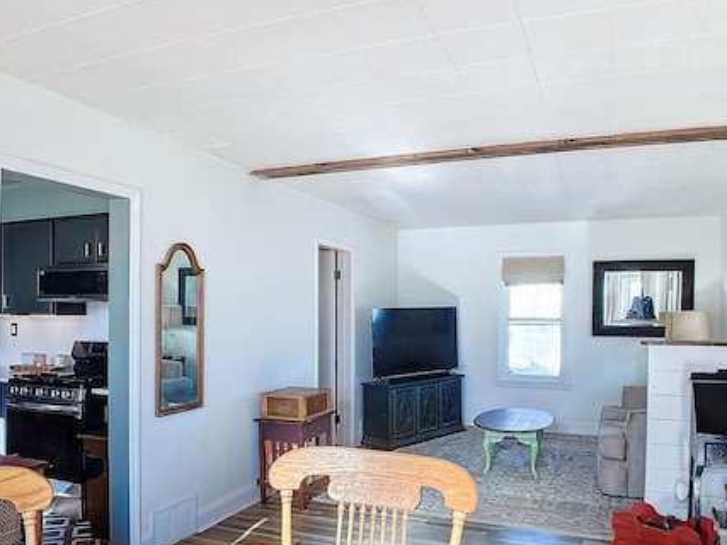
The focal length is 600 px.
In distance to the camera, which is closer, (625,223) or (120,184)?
(120,184)

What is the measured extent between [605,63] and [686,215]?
4.45 m

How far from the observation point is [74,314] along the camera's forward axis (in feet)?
16.1

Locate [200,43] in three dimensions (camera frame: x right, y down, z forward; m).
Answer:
(-0.63, -0.87, 2.39)

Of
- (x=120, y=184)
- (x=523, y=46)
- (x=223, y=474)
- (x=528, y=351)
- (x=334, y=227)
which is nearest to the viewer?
(x=523, y=46)

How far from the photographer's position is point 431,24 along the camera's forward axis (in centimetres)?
222

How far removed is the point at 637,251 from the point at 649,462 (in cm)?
358

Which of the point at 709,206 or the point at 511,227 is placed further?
the point at 511,227

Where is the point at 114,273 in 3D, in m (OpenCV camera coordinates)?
(-1.39, 0.01, 3.39)

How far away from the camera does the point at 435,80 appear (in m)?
2.74

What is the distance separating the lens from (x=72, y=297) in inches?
178

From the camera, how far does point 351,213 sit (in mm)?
6121

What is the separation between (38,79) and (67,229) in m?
2.05

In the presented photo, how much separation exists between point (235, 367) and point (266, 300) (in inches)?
24.3

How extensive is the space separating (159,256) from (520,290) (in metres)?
4.71

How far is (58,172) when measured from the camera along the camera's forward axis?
2937 mm

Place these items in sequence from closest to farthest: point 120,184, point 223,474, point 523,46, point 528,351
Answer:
point 523,46 < point 120,184 < point 223,474 < point 528,351

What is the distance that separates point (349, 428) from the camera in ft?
19.9

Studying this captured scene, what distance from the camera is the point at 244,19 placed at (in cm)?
220

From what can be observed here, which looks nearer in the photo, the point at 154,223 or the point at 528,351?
the point at 154,223

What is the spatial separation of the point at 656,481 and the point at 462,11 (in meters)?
2.97

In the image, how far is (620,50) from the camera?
2408 mm

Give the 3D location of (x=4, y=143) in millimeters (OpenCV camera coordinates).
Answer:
(-1564, -552, 2689)
